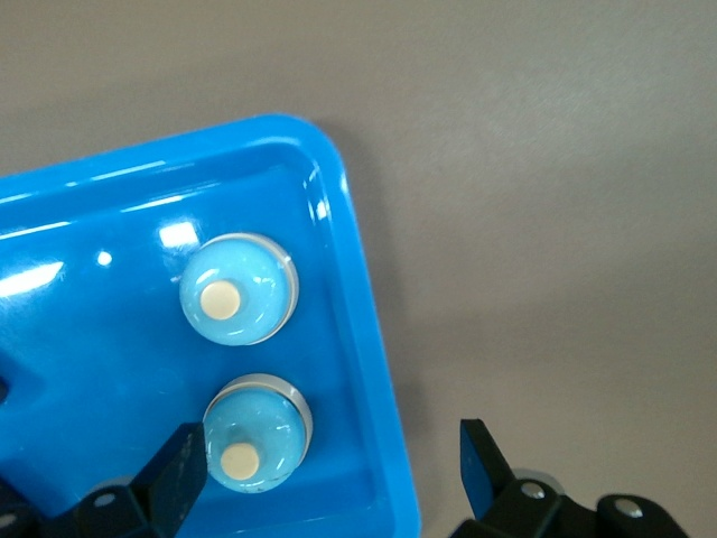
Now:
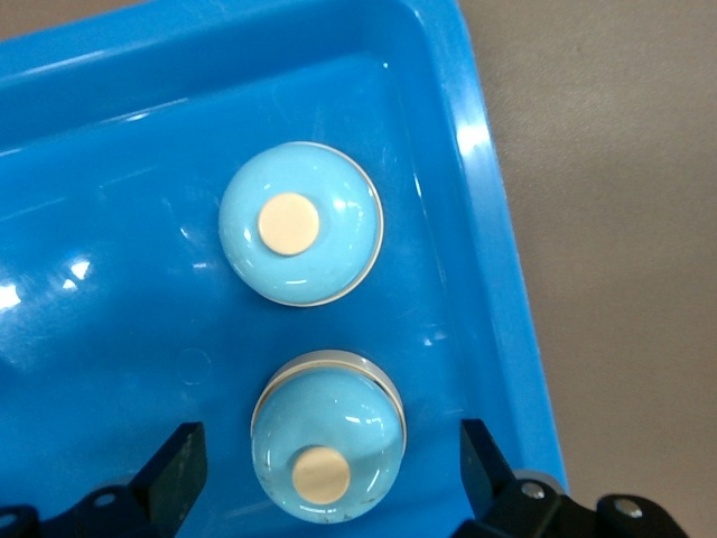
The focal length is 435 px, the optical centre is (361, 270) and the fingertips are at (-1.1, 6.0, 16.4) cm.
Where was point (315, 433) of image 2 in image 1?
[239, 433]
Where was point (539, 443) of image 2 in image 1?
[391, 450]
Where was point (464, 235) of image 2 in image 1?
[342, 300]
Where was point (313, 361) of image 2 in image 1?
[245, 382]
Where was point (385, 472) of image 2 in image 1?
[288, 460]
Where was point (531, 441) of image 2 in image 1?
[384, 451]
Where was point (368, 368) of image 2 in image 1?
[282, 387]
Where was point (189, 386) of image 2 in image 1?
[163, 394]
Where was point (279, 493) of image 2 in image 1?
[215, 471]
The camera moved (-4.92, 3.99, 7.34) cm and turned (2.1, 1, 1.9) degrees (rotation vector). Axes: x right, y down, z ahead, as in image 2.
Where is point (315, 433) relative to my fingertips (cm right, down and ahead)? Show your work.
Same point in image 1: (239, 433)
Lens distortion: small
Corrected for the turn = (239, 433) rotated by (-2.1, -1, -1.9) degrees = (235, 457)
Disparity in x = 235 - 315 = -80 px
Pixels from centre = 235 - 361 = -126 px
Depth = (focal length * move right - pixels from centre * move ahead) / disparity = (435 * (-4.92) - (-126) * 7.34) / (-80) = (-2140.2 - (-924.84)) / (-80) = -1215.36 / (-80) = 15.2 cm
Right of the camera = (x - centre x) * depth / focal length = (315 - 361) * 15.2 / 435 = -1.6 cm
Down from the camera = (y - centre y) * depth / focal length = (433 - 270) * 15.2 / 435 = 5.7 cm
From the fingertips = (right, down, depth) - fingertips = (-1.6, 5.7, 15.2) - (-1.1, 6.0, 16.4) = (-0.5, -0.3, -1.2) cm
Between the fingers? yes
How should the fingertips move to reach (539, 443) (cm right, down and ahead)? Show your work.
Same point in image 1: (391, 450)
Lens distortion: small
Corrected for the turn = (391, 450) rotated by (-2.1, -1, -1.9) degrees = (390, 468)
Disparity in x = 390 - 539 = -149 px
Pixels from centre = 390 - 361 = 29 px
Depth = (focal length * move right - pixels from centre * move ahead) / disparity = (435 * (-4.92) - 29 * 7.34) / (-149) = (-2140.2 - 212.86) / (-149) = -2353.06 / (-149) = 15.8 cm
Right of the camera = (x - centre x) * depth / focal length = (539 - 361) * 15.8 / 435 = 6.5 cm
Down from the camera = (y - centre y) * depth / focal length = (443 - 270) * 15.8 / 435 = 6.3 cm
From the fingertips = (right, down, depth) - fingertips = (6.5, 6.3, 15.8) - (-1.1, 6.0, 16.4) = (7.6, 0.3, -0.6) cm
Between the fingers? no
